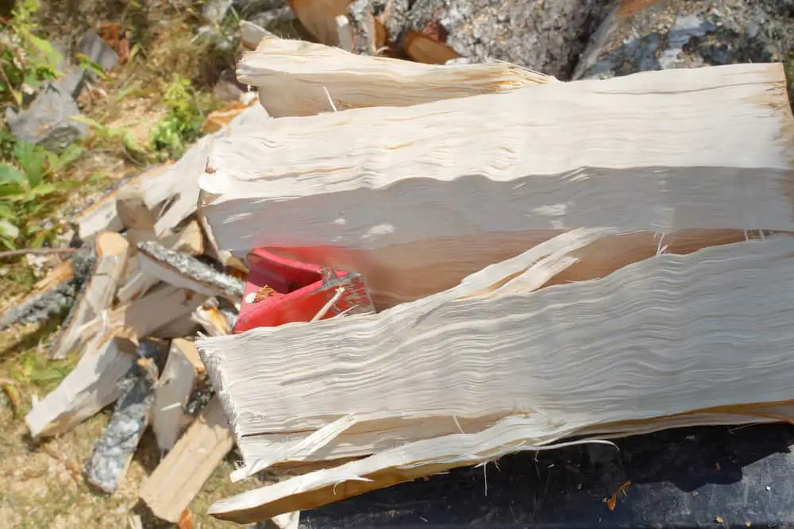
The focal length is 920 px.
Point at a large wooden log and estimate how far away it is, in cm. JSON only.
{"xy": [395, 319], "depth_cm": 60.9}
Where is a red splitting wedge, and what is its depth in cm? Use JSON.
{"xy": [297, 292], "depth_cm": 63.9}
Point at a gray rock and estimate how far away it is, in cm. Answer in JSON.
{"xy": [48, 120], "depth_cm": 111.6}
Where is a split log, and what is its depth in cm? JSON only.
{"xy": [361, 79], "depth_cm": 67.4}
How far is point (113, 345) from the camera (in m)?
0.91
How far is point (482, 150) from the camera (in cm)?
59.4
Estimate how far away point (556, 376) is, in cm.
59.7
